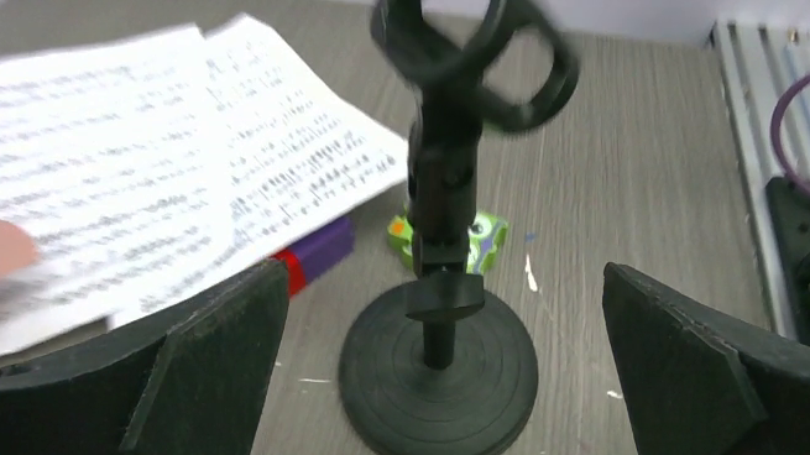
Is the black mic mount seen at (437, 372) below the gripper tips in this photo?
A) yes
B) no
A

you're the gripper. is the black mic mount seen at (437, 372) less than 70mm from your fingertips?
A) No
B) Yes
A

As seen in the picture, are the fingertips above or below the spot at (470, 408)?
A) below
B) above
B

